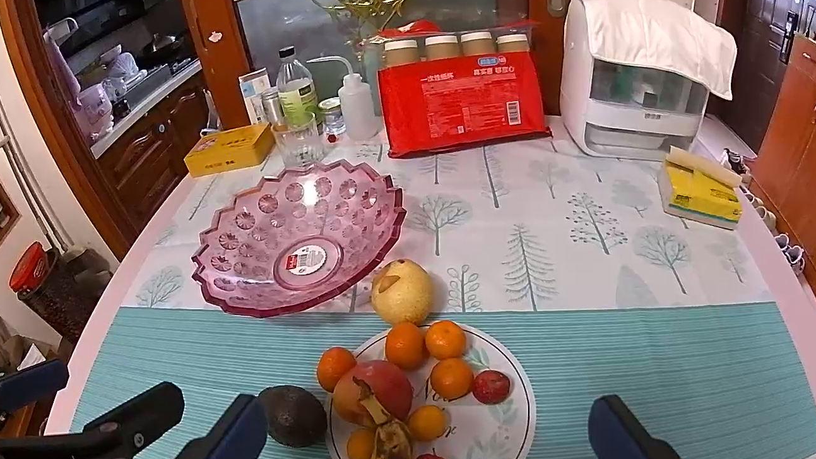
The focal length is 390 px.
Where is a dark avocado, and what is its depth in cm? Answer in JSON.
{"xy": [293, 414], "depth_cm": 31.2}
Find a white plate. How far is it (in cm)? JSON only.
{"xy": [490, 451], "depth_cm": 32.7}
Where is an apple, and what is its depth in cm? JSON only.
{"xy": [380, 391], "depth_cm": 31.0}
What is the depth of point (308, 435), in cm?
31.2
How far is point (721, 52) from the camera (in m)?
0.412
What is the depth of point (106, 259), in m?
1.181
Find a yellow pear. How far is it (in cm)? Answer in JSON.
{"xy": [402, 291], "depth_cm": 38.4}
